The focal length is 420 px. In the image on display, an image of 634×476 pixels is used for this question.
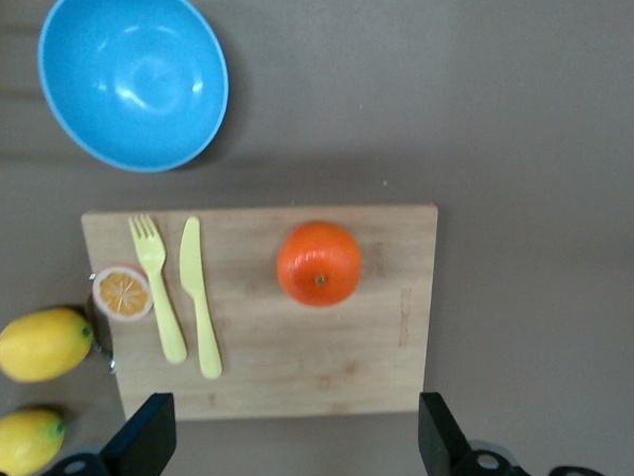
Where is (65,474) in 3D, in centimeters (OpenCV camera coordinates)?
(-6.2, 5.8, 10.1)

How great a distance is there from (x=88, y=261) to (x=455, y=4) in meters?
0.41

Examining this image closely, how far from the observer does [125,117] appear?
1.142 ft

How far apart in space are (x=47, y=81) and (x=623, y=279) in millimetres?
562

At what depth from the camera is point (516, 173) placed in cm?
39.2

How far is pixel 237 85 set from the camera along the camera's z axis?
1.182 feet

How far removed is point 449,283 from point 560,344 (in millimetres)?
156

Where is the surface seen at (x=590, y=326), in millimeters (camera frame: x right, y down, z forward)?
(303, 98, 449)

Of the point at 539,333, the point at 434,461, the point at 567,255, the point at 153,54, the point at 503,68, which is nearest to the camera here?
the point at 434,461

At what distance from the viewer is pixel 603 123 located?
0.38 metres

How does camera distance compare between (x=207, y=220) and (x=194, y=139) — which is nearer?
(x=194, y=139)

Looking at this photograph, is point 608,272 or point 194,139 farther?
point 608,272

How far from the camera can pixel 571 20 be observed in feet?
1.15

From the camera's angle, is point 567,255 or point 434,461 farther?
point 567,255

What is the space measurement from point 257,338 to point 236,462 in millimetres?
184

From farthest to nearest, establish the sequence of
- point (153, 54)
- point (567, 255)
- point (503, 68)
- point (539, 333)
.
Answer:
point (539, 333)
point (567, 255)
point (503, 68)
point (153, 54)

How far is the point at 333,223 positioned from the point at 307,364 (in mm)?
158

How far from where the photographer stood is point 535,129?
379 millimetres

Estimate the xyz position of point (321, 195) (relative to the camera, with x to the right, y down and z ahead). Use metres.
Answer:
(0.004, -0.040, 0.393)

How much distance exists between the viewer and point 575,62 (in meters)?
0.36

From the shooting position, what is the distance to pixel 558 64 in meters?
0.36

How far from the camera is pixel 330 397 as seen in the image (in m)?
0.45

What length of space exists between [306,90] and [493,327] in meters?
0.31
